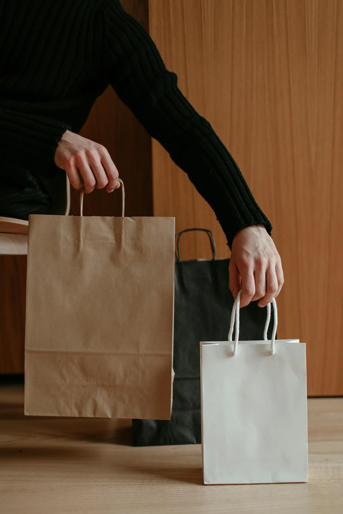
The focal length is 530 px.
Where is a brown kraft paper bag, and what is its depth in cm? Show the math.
Pixel: (99, 317)
Edges: (99, 416), (101, 217)
Apparent span = √((101 - 99)² + (416 - 217)²) = 199 px
Actual span ≈ 29.9 cm
Depth = focal length × actual span / apparent span = 530 × 29.9 / 199 = 79.6 cm
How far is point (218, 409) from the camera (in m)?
0.770
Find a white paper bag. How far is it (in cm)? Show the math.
Pixel: (254, 409)
Edges: (238, 295), (255, 483)
Apparent span = √((255 - 238)² + (483 - 295)²) = 189 px
Actual span ≈ 27.3 cm
Depth = focal length × actual span / apparent span = 530 × 27.3 / 189 = 76.6 cm
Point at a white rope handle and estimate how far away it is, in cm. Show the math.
Pixel: (237, 321)
Edges: (233, 354), (240, 289)
Apparent span = √((240 - 233)² + (354 - 289)²) = 65 px
Actual span ≈ 9.7 cm
Depth = focal length × actual span / apparent span = 530 × 9.7 / 65 = 79.1 cm
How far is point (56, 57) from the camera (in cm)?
97.5
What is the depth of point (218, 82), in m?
1.191
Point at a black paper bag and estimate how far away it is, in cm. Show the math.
Pixel: (189, 332)
Edges: (167, 443), (211, 232)
Apparent span = √((211 - 167)² + (443 - 232)²) = 216 px
Actual span ≈ 39.9 cm
Depth = focal length × actual span / apparent span = 530 × 39.9 / 216 = 97.9 cm
